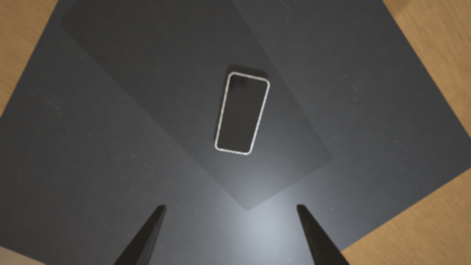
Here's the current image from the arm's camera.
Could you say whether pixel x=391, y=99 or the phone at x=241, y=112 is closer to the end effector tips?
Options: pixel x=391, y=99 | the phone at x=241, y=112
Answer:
the phone at x=241, y=112
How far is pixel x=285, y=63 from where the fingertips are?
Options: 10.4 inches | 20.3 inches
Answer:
10.4 inches
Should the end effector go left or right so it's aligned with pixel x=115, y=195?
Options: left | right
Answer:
left
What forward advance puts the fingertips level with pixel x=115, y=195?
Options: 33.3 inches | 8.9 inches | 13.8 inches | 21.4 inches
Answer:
8.9 inches
